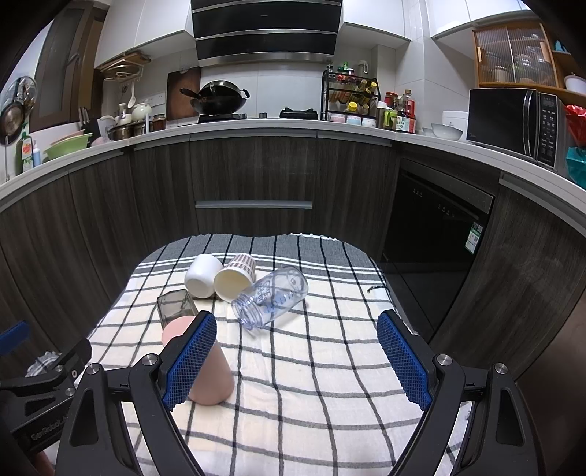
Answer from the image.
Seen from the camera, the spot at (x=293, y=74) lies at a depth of 46.0 inches.
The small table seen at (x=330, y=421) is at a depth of 8.4 inches.
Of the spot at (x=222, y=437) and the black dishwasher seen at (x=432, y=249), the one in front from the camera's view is the spot at (x=222, y=437).
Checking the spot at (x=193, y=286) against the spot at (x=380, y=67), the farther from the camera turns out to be the spot at (x=380, y=67).
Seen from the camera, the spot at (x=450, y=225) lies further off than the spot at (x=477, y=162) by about 6.6 inches.
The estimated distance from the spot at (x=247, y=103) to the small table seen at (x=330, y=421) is 64.9 inches.
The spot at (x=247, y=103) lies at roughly 49.9 inches from the camera.
